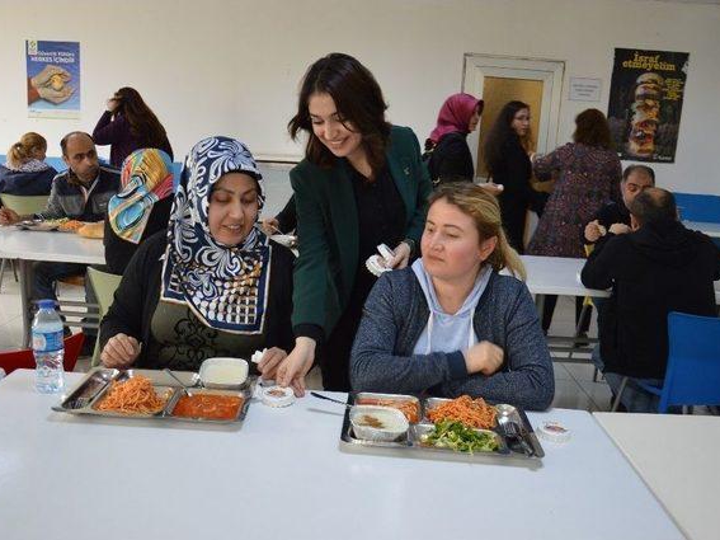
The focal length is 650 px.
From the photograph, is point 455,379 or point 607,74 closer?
point 455,379

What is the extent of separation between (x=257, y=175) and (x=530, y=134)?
4.93m

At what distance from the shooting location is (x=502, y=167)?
5.19 metres

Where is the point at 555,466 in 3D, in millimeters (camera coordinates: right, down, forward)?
(421, 424, 1395)

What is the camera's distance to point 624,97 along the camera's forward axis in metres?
6.50

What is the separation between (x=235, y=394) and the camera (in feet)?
5.37

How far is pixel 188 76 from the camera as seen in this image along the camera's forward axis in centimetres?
646

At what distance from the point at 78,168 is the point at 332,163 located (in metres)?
2.45

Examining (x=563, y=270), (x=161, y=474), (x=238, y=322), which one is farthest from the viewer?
(x=563, y=270)

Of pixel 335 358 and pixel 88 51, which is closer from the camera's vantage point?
pixel 335 358

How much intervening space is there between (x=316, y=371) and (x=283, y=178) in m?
3.01

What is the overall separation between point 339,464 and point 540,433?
0.50 meters

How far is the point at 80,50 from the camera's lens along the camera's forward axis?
6.42 m

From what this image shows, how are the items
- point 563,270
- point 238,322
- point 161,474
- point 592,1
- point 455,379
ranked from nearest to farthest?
point 161,474 → point 455,379 → point 238,322 → point 563,270 → point 592,1

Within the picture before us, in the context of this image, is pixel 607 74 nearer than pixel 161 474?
No

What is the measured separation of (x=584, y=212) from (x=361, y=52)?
2968 millimetres

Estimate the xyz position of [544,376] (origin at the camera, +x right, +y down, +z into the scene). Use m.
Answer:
(0.49, 0.28, 1.72)

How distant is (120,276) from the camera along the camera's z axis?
2.55 metres

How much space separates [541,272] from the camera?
3548 millimetres

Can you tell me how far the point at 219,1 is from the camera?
6291 millimetres

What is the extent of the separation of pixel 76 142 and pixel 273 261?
2.33 m

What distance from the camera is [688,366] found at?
2584mm

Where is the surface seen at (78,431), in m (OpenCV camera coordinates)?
(-0.62, 0.36, 1.42)
